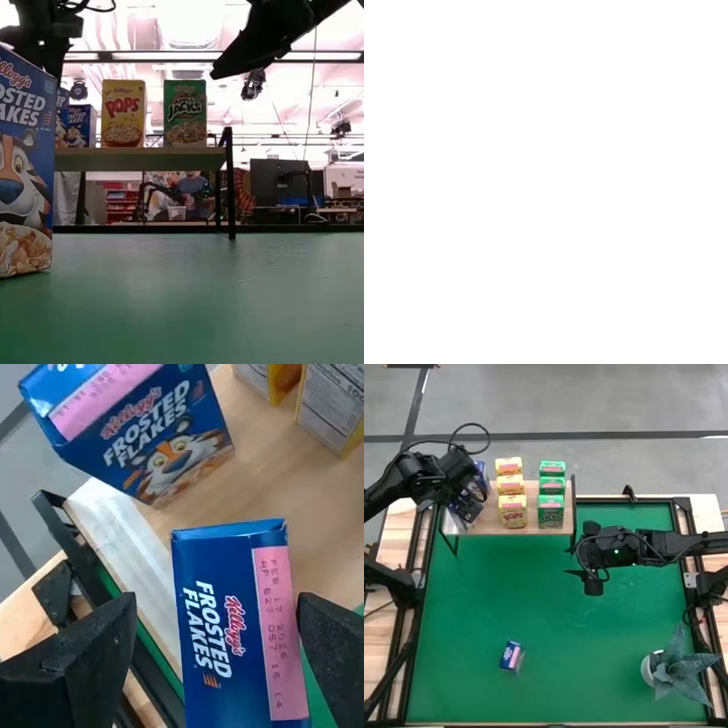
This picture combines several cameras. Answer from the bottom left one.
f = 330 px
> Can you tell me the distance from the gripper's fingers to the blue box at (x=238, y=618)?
~0.8 cm
